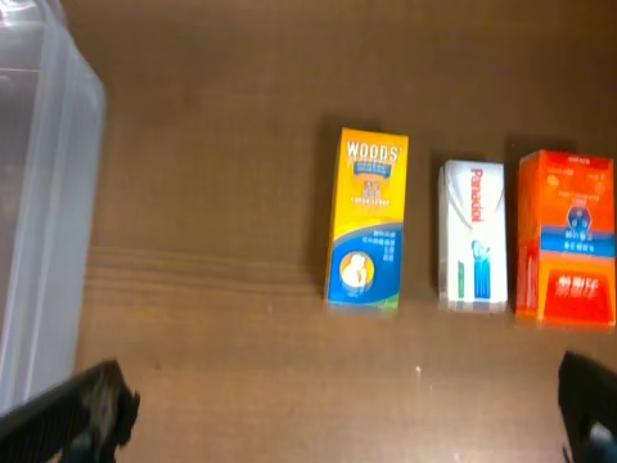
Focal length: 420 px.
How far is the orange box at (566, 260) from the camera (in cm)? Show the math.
Physical span ≈ 14.5 cm
Endpoints: (566, 153), (566, 323)
Span in the image = 323 − 153 = 170 px
Distance = focal length × physical span ÷ span in the image = 420 × 14.5 ÷ 170 = 35.8 cm
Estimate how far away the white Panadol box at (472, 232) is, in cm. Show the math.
Physical span ≈ 12.8 cm
Endpoints: (472, 162), (473, 309)
Span in the image = √((473 − 472)² + (309 − 162)²) = 147 px
Distance = focal length × physical span ÷ span in the image = 420 × 12.8 ÷ 147 = 36.6 cm
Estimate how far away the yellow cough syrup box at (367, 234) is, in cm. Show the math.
Physical span ≈ 14.0 cm
Endpoints: (361, 305), (376, 133)
Span in the image = √((376 − 361)² + (305 − 133)²) = 173 px
Distance = focal length × physical span ÷ span in the image = 420 × 14.0 ÷ 173 = 34.0 cm
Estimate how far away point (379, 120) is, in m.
0.393
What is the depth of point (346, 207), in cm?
33.3
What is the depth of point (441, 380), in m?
0.358
